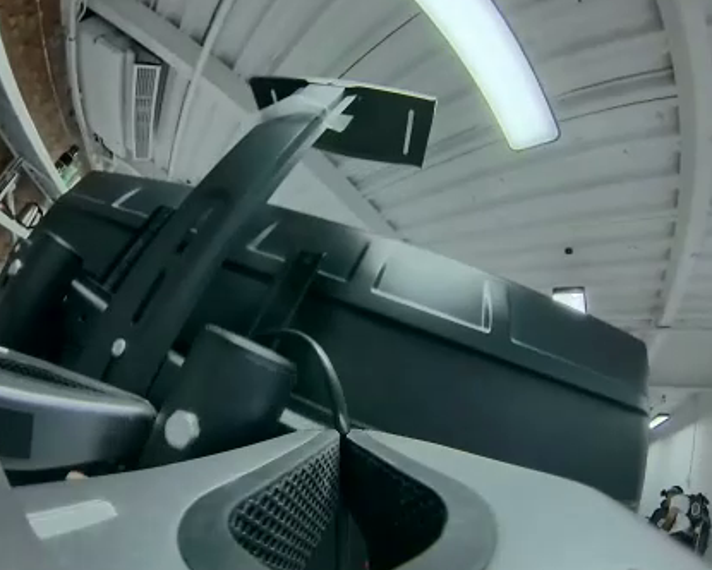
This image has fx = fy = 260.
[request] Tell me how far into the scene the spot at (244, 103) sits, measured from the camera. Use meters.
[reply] The camera is 1.339 m from the spot at (244, 103).
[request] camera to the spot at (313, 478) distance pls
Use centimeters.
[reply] Somewhere near 8.1 cm.
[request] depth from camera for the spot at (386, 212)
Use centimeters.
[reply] Depth: 192.2 cm.
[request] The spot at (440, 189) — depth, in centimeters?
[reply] It's about 155.9 cm away.
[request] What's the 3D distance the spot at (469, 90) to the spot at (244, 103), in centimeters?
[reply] Straight line: 125.6 cm.
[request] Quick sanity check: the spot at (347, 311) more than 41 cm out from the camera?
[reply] No
